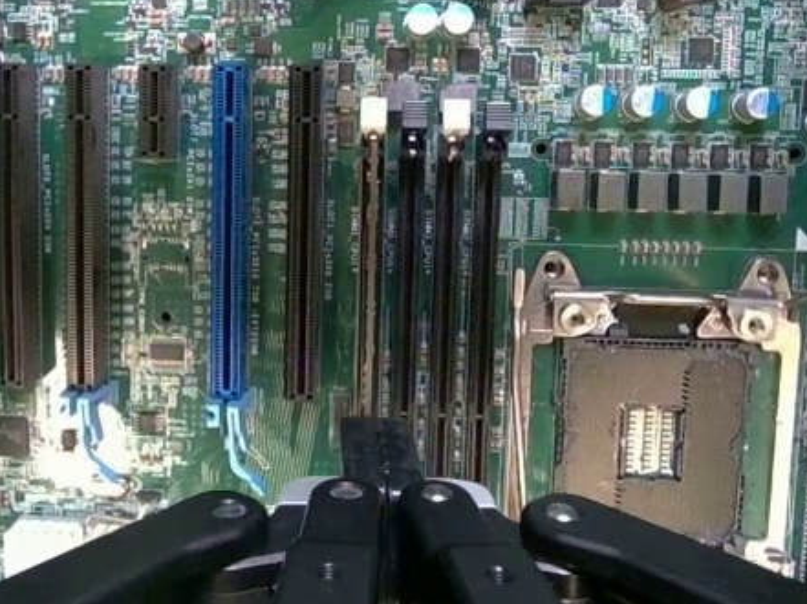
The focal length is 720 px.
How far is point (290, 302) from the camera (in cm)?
19.6
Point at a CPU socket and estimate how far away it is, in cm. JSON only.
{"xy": [657, 394], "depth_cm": 19.4}
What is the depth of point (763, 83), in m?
0.187
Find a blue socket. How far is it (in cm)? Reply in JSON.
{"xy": [229, 226], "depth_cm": 19.4}
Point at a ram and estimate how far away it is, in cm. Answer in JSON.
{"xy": [443, 282], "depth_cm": 19.5}
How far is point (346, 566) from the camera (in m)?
0.088
